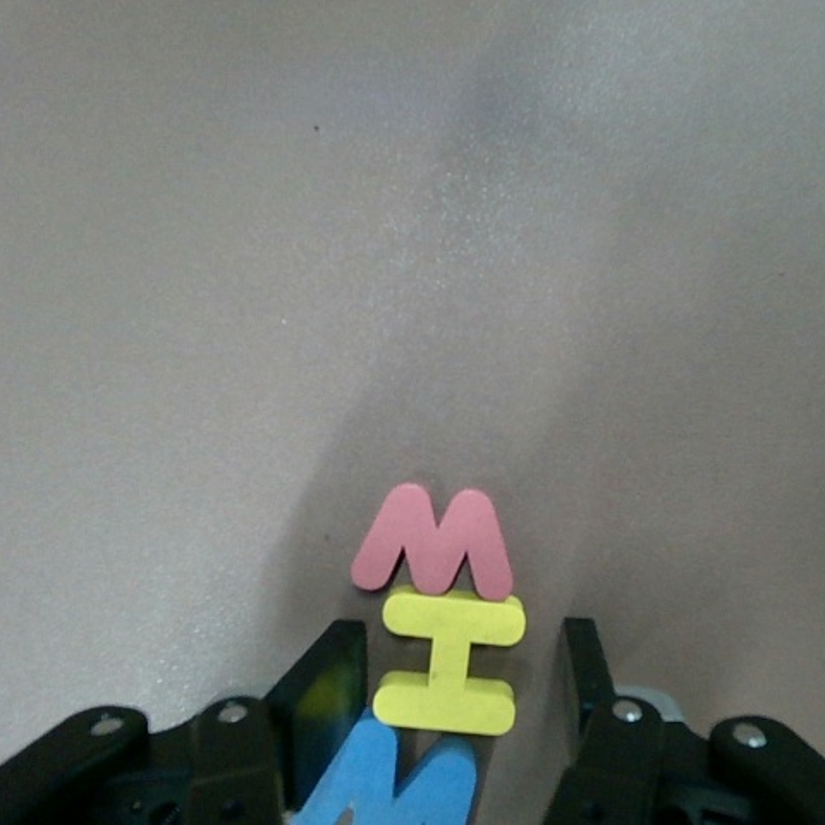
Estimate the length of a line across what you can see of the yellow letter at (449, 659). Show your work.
Actual span: about 3.1 cm
Edge pixels: (442, 731), (456, 590)
Span in the image = sqrt((456 - 442)^2 + (731 - 590)^2) = 142 px
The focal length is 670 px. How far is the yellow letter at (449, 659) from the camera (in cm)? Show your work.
Distance = focal length * actual span / span in the image = 670 * 3.1 / 142 = 14.6 cm
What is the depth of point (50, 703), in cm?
15.1
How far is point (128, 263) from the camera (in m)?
0.151
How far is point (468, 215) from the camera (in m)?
0.154
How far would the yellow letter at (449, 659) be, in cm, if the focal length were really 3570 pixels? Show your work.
Distance = focal length * actual span / span in the image = 3570 * 3.1 / 142 = 77.9 cm
